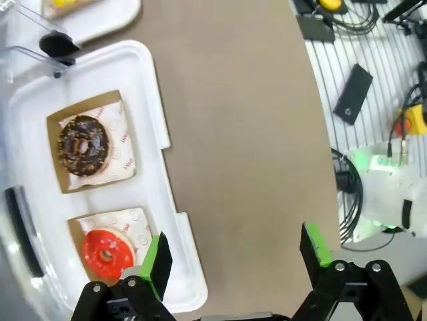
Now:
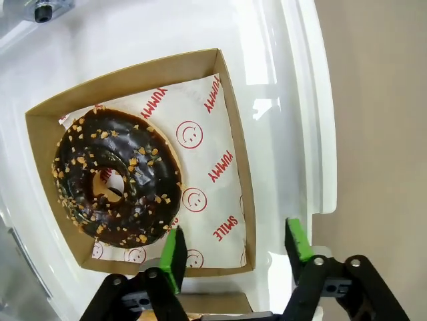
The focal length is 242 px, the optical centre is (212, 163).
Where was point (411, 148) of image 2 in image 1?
[220, 120]
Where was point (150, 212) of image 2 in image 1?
[96, 154]
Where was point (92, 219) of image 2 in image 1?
[72, 158]
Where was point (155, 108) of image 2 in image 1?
[100, 115]
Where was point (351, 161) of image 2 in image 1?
[183, 130]
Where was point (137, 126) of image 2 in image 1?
[94, 121]
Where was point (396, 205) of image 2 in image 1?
[219, 152]
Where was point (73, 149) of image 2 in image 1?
[69, 129]
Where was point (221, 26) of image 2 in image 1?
[124, 80]
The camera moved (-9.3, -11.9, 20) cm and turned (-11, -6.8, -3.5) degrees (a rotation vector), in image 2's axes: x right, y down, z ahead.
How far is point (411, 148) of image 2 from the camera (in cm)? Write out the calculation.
In image 1: (220, 120)
Lens distortion: too large to triangulate
Depth by eye ≈ 14.1 cm
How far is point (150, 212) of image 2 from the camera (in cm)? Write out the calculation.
In image 1: (96, 154)
Lens distortion: too large to triangulate
Depth by eye ≈ 14.0 cm
